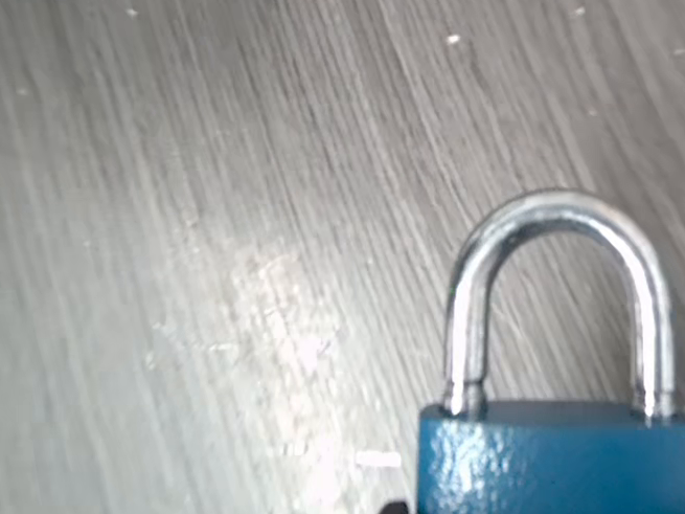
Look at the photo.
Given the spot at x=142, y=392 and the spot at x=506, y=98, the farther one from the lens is the spot at x=142, y=392.
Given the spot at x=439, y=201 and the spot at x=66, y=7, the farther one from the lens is the spot at x=66, y=7.
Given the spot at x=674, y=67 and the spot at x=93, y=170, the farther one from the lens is the spot at x=93, y=170.
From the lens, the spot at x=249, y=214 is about 16 cm away.
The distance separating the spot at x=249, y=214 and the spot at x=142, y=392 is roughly 4 cm.
